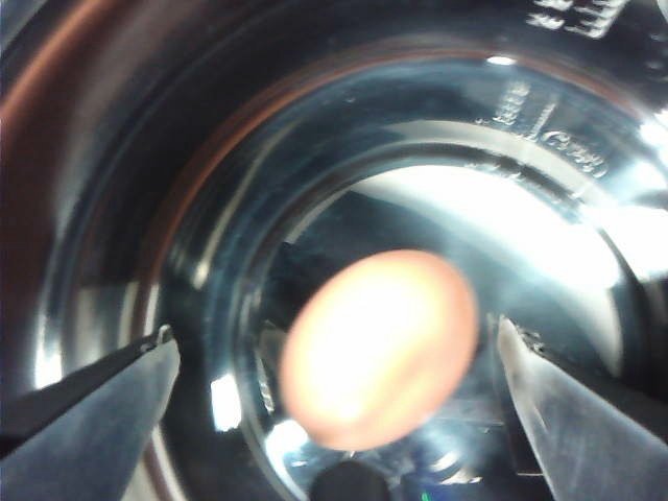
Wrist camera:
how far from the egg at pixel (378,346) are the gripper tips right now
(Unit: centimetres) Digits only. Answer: 2.9
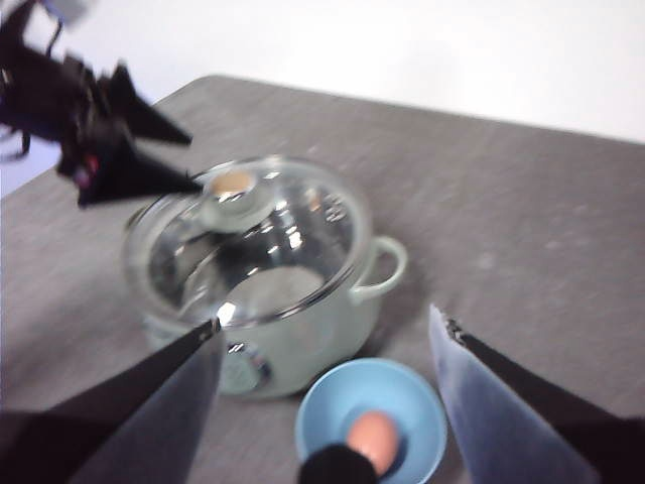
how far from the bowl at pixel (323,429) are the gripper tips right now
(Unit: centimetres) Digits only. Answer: 30.4
